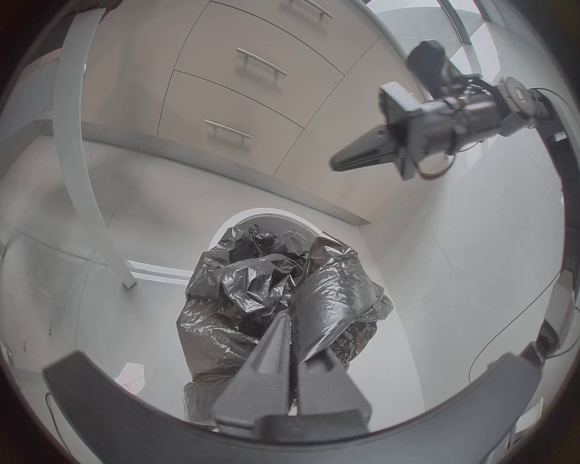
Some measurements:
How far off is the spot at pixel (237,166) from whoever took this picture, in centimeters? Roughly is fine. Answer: Around 60 cm
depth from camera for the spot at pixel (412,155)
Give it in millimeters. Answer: Around 123 mm
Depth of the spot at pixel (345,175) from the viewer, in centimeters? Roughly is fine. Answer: Around 67 cm
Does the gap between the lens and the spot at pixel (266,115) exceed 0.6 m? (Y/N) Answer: N
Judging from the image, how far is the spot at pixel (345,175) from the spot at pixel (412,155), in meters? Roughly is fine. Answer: Around 0.59 m
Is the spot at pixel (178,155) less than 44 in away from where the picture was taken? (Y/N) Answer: Y
